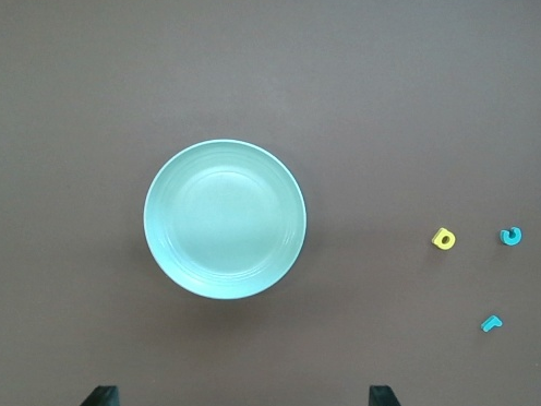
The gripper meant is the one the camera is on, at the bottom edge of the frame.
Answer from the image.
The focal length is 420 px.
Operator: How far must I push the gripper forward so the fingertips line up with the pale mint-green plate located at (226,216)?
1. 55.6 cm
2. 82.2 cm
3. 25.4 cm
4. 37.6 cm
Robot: 4.
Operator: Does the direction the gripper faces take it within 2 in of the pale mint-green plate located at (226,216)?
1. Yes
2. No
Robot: 2.
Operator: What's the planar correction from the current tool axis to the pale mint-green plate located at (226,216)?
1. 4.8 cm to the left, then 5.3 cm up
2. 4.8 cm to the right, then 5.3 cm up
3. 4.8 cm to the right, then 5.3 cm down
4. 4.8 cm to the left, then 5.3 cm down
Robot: 1.
